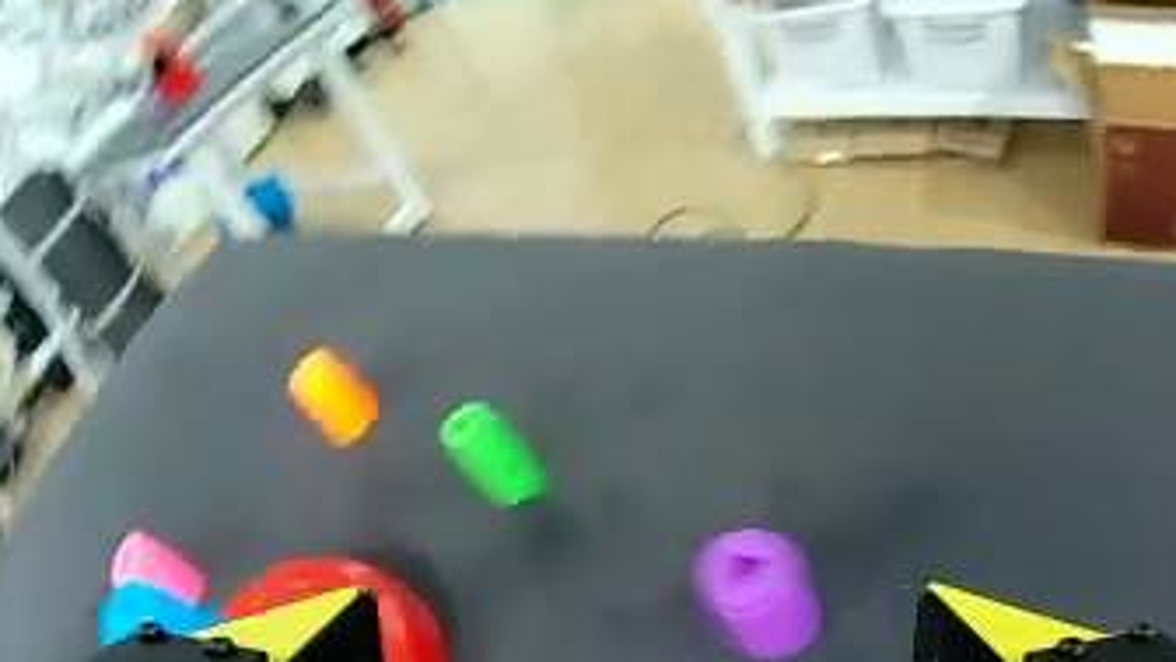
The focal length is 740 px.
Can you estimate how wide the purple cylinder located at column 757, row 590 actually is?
3.8 cm.
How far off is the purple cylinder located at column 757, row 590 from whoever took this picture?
23.9 cm.
